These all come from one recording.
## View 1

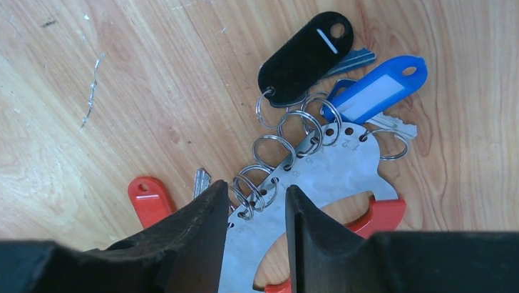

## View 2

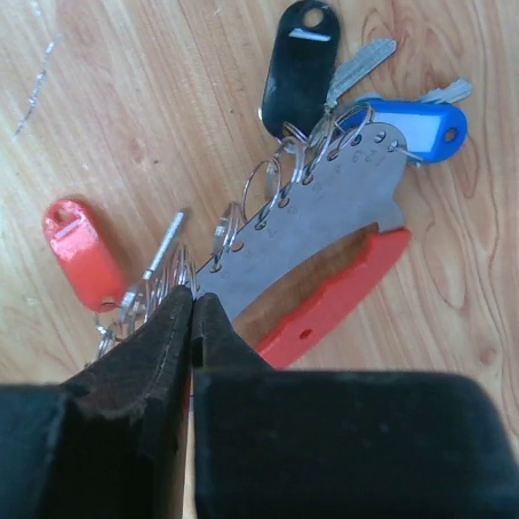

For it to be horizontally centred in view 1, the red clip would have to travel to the left.
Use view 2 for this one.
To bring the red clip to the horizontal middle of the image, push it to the right.
